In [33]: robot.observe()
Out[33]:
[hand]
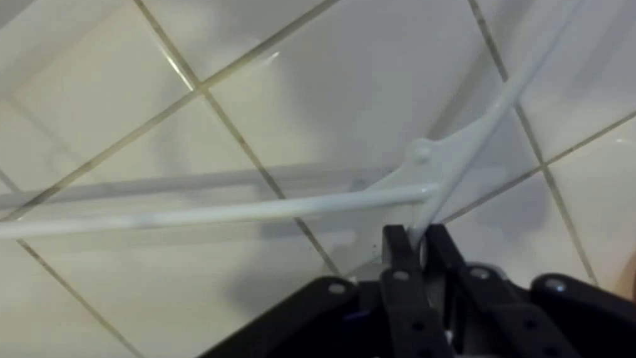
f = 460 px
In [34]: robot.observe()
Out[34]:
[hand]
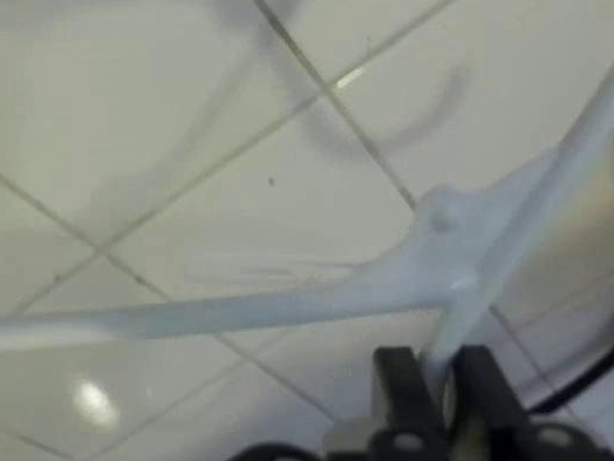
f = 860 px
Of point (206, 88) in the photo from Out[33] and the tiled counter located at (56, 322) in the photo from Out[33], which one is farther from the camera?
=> The tiled counter located at (56, 322) in the photo from Out[33].
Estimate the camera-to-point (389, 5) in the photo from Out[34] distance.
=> 314 mm.
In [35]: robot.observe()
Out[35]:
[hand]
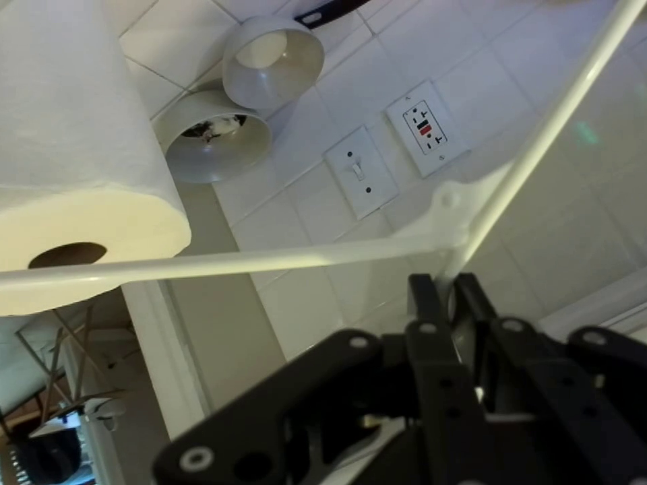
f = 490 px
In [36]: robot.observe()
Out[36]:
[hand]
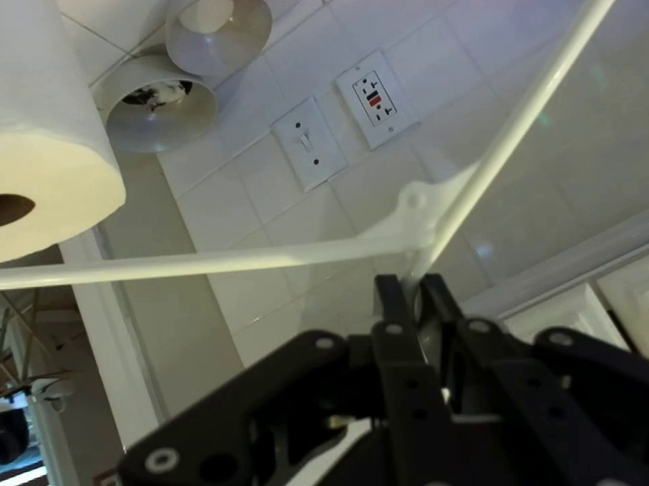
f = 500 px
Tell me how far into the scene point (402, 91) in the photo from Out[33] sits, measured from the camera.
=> 197 mm.
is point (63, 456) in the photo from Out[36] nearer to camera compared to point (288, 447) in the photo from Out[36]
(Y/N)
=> N.
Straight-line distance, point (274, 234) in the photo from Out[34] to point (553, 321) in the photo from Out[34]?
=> 203 mm.
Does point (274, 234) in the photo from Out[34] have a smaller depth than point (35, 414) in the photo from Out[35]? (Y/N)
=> Y.
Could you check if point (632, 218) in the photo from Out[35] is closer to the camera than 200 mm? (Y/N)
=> N.
